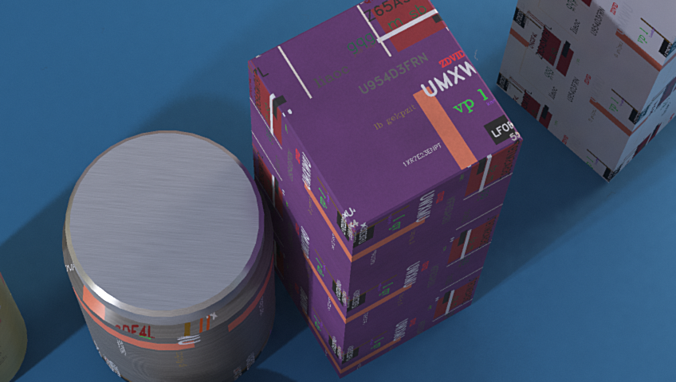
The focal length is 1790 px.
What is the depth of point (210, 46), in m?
0.855
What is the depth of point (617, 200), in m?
0.831
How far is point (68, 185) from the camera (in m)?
0.828
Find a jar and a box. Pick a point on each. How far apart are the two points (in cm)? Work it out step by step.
Jar: at (171, 259), depth ≈ 69.0 cm
Box: at (378, 173), depth ≈ 62.0 cm
Difference in the image plane ≈ 8.4 cm
Depth difference = 69.0 - 62.0 = 7.0 cm
Total distance = √(difference in the image plane² + depth difference²) = √(8.4² + 7.0²) = 10.9 cm
